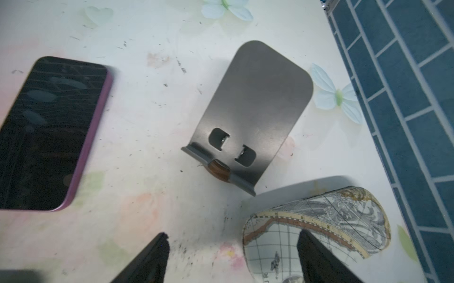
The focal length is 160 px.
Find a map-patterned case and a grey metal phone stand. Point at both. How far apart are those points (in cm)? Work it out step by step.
Map-patterned case: at (319, 220), depth ≈ 15.0 cm
Grey metal phone stand: at (251, 110), depth ≈ 13.0 cm
Gap across the image ≈ 11.4 cm
Depth gap = 15.0 - 13.0 = 2.0 cm
Total distance = √(gap across the image² + depth gap²) = √(11.4² + 2.0²) = 11.6 cm
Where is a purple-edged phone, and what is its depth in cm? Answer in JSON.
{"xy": [49, 132], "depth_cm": 15.1}
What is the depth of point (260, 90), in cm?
12.7
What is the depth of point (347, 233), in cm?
14.8
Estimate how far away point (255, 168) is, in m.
0.138
